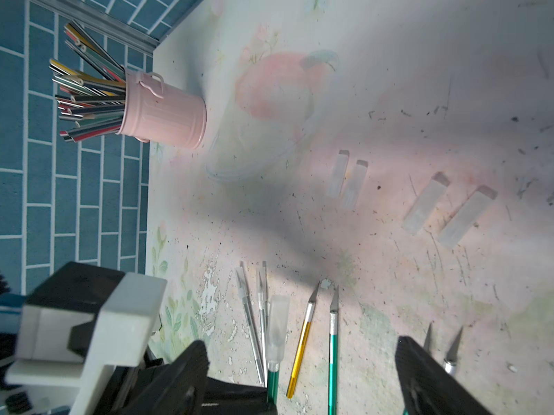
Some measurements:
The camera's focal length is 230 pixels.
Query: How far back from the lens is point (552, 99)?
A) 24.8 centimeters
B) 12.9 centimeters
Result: B
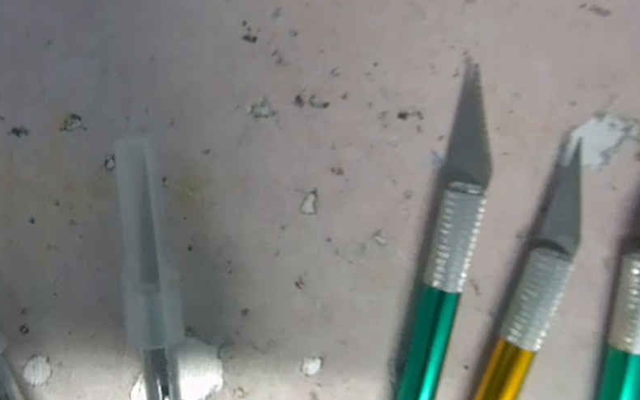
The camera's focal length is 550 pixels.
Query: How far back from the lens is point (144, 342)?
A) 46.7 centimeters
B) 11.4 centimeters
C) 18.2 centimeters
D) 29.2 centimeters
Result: B
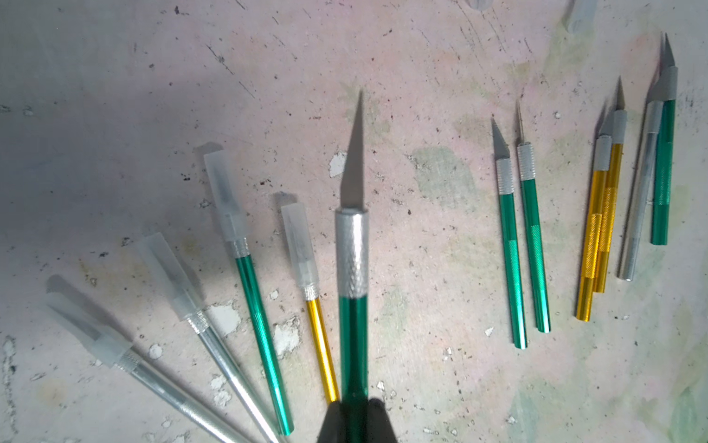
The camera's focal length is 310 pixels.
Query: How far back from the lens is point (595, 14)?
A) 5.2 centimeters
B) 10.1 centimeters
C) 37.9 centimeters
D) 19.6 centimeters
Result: D
